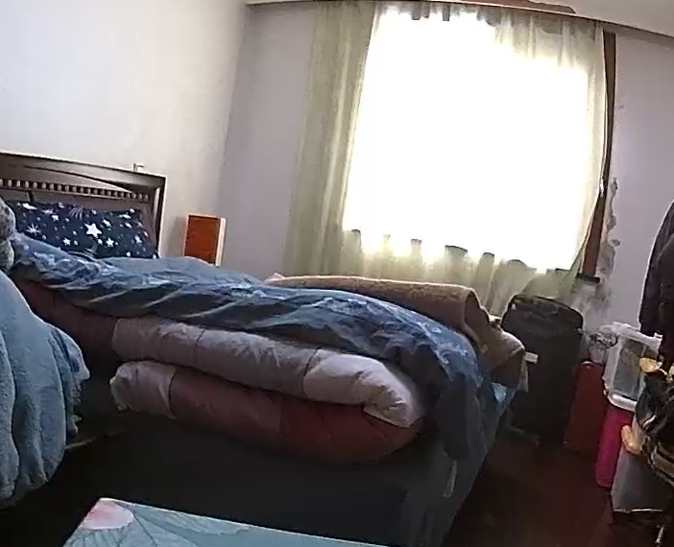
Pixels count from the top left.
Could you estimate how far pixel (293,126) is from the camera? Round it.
380cm
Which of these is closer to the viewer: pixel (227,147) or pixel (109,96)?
pixel (109,96)
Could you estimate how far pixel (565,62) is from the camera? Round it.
322cm
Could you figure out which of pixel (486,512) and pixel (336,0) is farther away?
pixel (336,0)
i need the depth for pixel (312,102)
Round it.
374cm
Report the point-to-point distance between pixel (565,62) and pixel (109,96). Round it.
258cm
